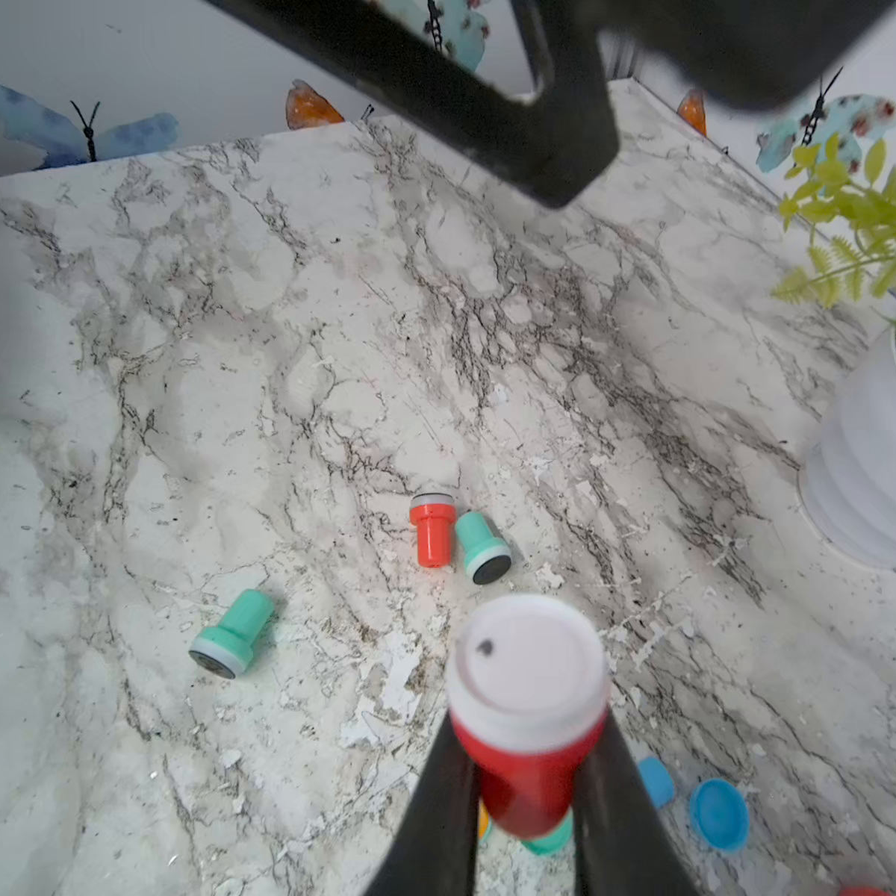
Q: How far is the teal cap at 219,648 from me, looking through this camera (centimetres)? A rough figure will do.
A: approx. 23 centimetres
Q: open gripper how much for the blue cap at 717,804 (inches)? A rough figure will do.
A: approx. 1 inch
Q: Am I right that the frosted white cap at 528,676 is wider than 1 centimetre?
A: yes
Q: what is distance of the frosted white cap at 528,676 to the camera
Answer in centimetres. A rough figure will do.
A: approx. 8 centimetres
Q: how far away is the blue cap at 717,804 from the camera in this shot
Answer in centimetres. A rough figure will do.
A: approx. 24 centimetres
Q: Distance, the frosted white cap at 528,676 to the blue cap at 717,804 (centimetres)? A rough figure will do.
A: approx. 23 centimetres
